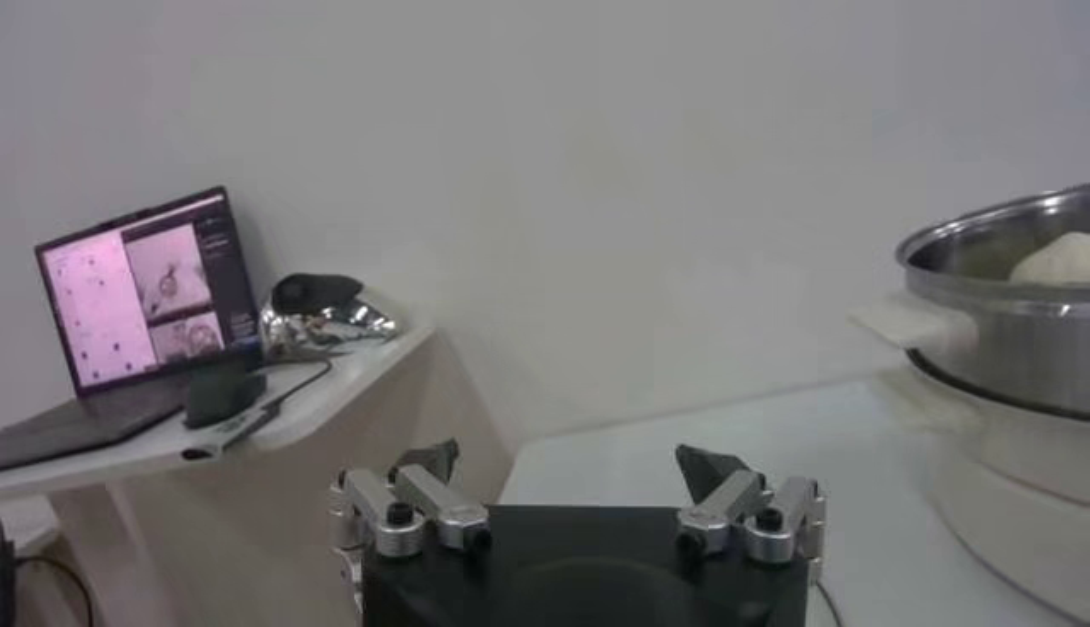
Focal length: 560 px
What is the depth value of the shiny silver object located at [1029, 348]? 303 mm
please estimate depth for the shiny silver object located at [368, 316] 777 mm
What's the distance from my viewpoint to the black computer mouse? 575 mm
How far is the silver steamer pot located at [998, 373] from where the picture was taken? 323 mm
